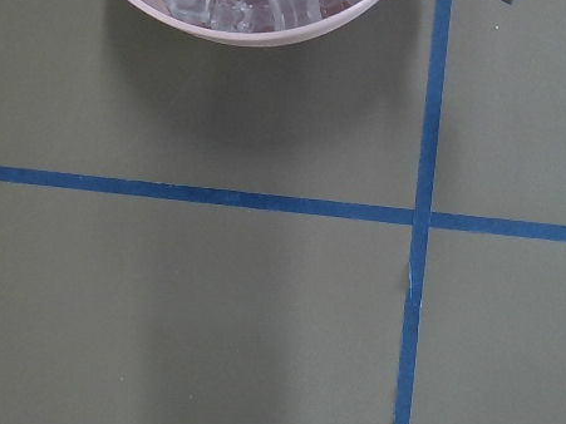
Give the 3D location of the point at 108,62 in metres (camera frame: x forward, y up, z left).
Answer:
(0.378, 0.099, 0.115)

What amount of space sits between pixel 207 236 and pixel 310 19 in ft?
0.49

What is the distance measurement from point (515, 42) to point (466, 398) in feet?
0.74

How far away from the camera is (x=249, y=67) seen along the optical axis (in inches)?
14.68

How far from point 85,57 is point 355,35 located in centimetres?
17.8

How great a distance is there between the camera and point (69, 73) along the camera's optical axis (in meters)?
0.38

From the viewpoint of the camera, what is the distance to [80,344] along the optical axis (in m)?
0.38

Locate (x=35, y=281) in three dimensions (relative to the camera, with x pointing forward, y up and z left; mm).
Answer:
(383, -46, 162)

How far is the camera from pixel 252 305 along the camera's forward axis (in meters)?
0.37

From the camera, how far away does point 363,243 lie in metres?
0.37

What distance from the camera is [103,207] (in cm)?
37.9

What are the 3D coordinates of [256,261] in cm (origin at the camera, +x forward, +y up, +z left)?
(37.3, -3.2, 1.7)

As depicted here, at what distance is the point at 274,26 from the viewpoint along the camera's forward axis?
0.32 metres

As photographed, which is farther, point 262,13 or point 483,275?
point 483,275

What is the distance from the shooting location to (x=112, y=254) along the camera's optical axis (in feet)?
1.24

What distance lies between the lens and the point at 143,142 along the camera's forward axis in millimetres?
377

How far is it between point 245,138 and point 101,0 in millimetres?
135

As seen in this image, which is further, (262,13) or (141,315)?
(141,315)

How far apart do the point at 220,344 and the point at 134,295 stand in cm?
6.4

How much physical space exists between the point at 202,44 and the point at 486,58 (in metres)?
0.18

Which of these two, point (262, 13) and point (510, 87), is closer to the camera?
point (262, 13)
